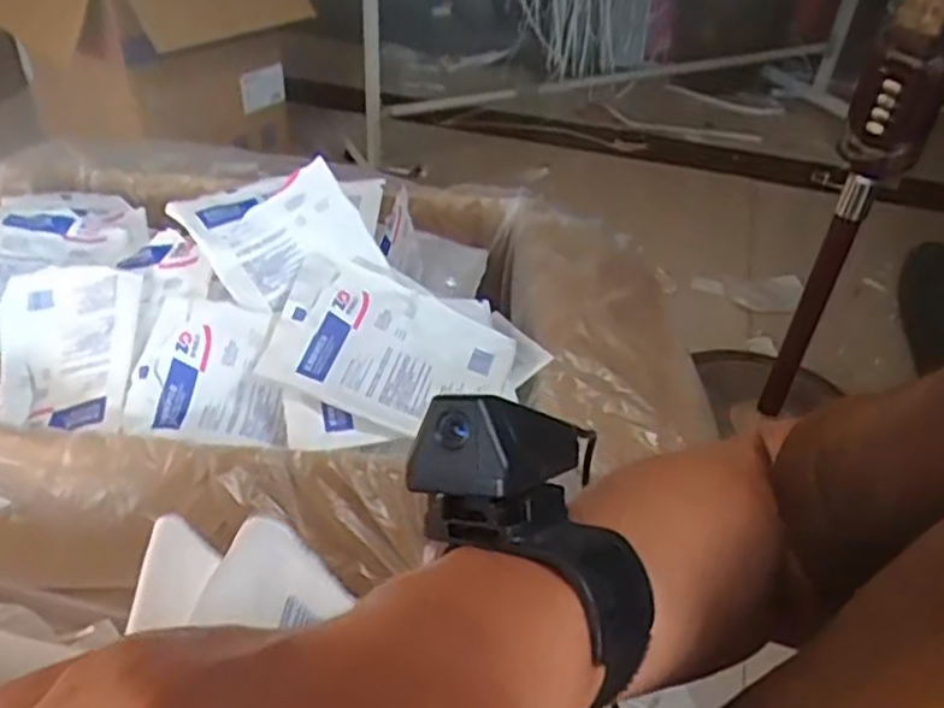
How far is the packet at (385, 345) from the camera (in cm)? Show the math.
Edges: (285, 302), (500, 393)
Actual size ~ 19.5 cm
Apparent size = sqrt((500 - 285)**2 + (393 - 302)**2) = 233 px
Focal length ~ 800 px
Depth = focal length * actual size / apparent size = 800 * 19.5 / 233 = 67.0 cm
